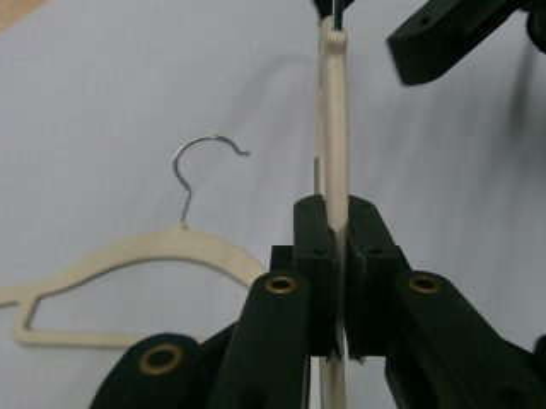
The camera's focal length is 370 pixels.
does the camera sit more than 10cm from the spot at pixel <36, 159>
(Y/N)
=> Y.
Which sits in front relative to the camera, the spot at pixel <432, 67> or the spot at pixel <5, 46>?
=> spot at pixel <432, 67>
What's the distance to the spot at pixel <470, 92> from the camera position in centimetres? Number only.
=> 29.4
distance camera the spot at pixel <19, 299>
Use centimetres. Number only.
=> 21.6
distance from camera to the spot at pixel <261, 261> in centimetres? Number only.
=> 22.5
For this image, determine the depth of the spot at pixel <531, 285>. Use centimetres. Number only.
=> 20.7
